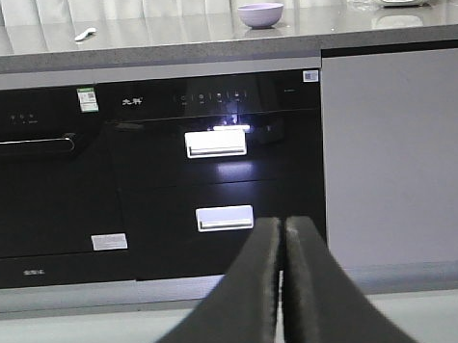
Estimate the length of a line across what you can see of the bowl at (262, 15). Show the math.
True size ≈ 11.4 cm
Edges: (239, 15), (281, 15)
Size in pixels = 281 − 239 = 42 px
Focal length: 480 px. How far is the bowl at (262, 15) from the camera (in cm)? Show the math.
Depth = focal length × true size / size in pixels = 480 × 11.4 / 42 = 130.3 cm
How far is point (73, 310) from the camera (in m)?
1.533
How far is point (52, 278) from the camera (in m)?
1.477
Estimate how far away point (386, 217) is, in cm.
141.0
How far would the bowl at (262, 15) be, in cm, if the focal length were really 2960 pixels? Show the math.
Depth = focal length × true size / size in pixels = 2960 × 11.4 / 42 = 803.4 cm
